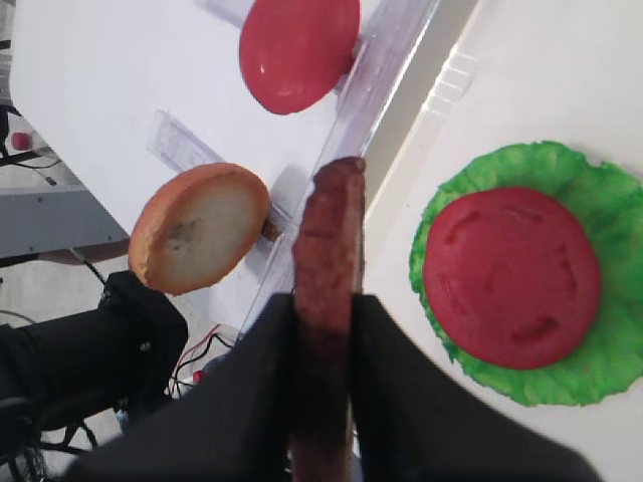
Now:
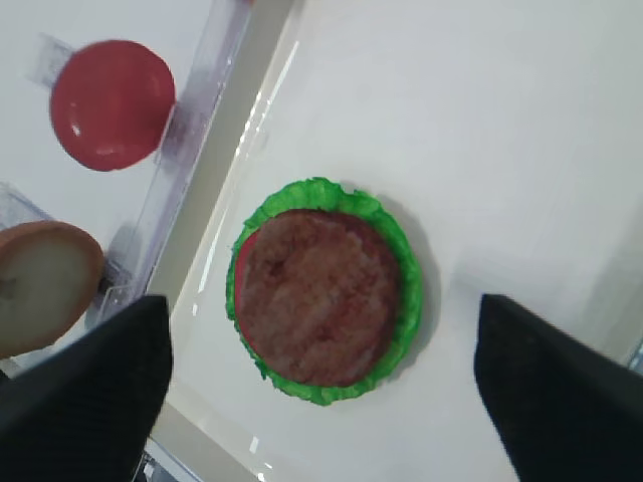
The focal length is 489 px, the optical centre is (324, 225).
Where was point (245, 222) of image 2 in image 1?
[440, 185]
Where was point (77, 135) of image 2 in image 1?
[263, 75]
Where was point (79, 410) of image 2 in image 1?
on the gripper
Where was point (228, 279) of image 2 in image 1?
[414, 247]
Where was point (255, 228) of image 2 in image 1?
[454, 194]
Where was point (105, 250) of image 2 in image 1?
[270, 193]
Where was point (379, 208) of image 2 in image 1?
[637, 188]
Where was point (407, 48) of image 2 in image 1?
out of view
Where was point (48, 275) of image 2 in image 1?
[221, 219]
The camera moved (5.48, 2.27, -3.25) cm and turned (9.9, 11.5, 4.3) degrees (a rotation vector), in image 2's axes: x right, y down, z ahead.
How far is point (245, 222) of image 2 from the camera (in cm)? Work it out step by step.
Same point in image 1: (440, 185)
Lens distortion: small
With the camera's turn undone = (440, 185) rotated by (-9.9, -11.5, -4.3) degrees = (340, 265)
Shift in x = 340 − 245 = 95 px
Pixels from centre = 340 − 324 = 16 px
Depth = (focal length × move right − pixels from centre × move ahead) / shift = (489 × 5.48 − 16 × (-3.25)) / 95 = (2679.72 − (-52)) / 95 = 2731.72 / 95 = 28.8 cm
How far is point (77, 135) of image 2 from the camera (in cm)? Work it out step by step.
Same point in image 1: (263, 75)
Lens distortion: small
With the camera's turn undone = (263, 75) rotated by (-9.9, -11.5, -4.3) degrees = (155, 168)
Shift in x = 155 − 77 = 78 px
Pixels from centre = 155 − 324 = -169 px
Depth = (focal length × move right − pixels from centre × move ahead) / shift = (489 × 5.48 − (-169) × (-3.25)) / 78 = (2679.72 − 549.25) / 78 = 2130.47 / 78 = 27.3 cm
